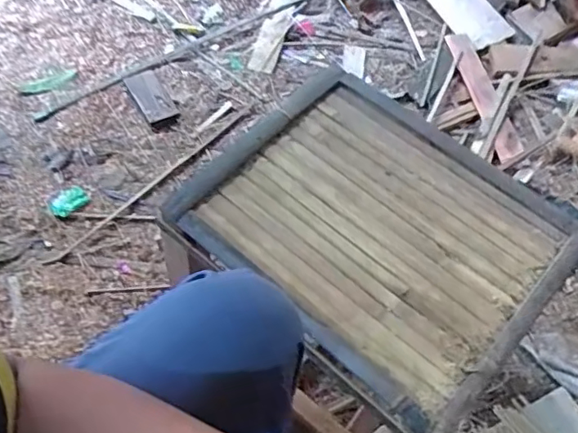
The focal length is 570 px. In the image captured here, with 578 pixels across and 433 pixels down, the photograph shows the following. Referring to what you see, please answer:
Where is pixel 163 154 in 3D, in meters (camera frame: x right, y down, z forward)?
(-0.246, -0.120, 1.107)

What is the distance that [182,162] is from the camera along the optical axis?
1.095m

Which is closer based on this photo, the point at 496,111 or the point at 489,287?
the point at 489,287

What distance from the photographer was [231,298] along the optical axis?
0.437 m

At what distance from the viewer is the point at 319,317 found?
1.978 feet

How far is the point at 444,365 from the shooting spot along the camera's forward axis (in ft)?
1.925

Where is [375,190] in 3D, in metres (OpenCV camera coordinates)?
(0.107, -0.032, 0.696)

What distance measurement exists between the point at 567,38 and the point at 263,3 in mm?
751

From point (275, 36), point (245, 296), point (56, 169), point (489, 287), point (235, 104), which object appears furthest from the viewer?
point (275, 36)

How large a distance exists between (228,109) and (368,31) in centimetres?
44.8

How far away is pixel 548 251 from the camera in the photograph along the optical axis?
66.5 centimetres

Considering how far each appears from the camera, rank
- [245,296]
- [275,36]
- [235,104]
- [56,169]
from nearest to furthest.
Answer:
[245,296] < [56,169] < [235,104] < [275,36]

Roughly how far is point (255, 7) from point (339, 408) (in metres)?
0.978

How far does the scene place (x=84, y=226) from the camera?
103.0 cm

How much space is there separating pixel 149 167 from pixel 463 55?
76.6 centimetres

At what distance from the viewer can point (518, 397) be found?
900mm

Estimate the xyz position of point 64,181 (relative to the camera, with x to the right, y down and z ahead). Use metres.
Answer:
(-0.419, -0.065, 1.059)

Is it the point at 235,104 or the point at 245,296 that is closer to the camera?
the point at 245,296

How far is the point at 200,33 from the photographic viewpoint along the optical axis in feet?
4.287

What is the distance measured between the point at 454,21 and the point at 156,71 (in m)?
0.738

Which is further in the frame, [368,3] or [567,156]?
[368,3]

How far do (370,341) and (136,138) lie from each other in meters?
0.713

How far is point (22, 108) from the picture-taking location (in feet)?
3.709
